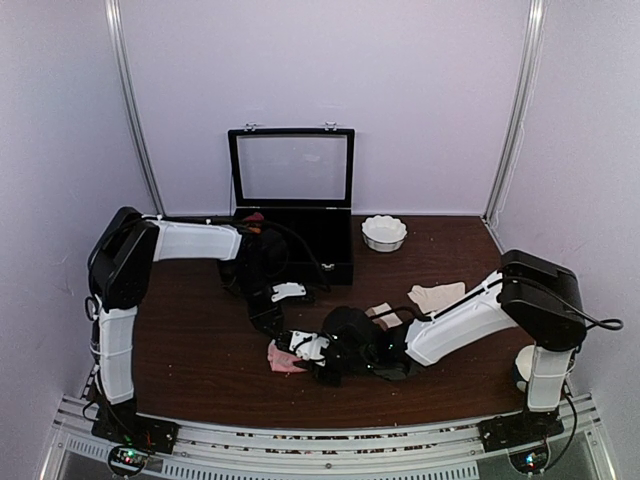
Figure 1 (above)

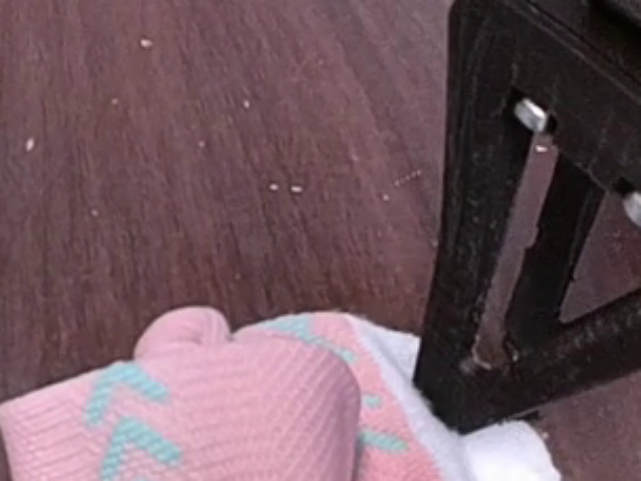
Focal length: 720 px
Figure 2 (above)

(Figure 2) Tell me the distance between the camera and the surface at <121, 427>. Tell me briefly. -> Around 9.8 cm.
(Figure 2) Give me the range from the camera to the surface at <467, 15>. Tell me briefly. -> 10.3 cm.
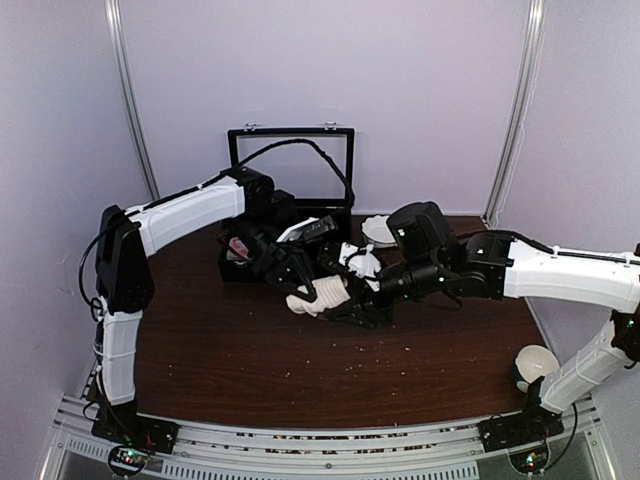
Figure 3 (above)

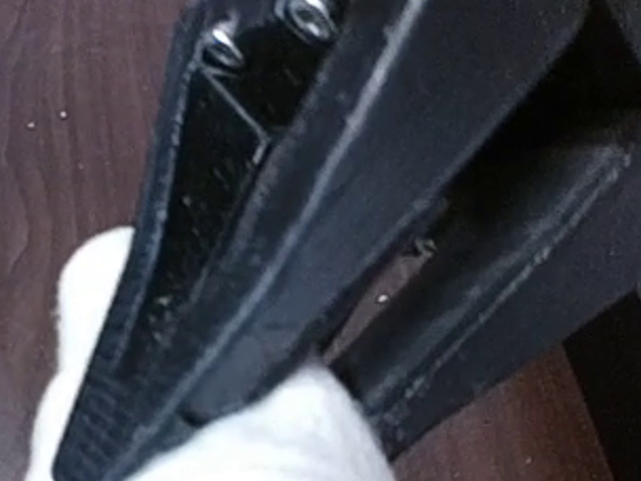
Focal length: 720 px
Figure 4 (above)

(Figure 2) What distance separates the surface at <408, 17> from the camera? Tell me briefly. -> It's about 23.8 cm away.
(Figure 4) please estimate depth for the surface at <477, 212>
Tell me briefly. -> It's 8.4 cm away.
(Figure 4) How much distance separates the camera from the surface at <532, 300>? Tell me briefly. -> That's 7.8 cm.
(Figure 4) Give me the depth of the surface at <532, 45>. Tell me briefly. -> I'd estimate 7.0 cm.
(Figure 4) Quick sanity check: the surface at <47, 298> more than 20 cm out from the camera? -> Yes.
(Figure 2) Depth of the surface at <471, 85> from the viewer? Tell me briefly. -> The surface at <471, 85> sits about 10.8 cm away.
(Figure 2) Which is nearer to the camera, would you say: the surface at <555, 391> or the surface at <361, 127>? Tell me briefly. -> The surface at <555, 391> is nearer the lens.
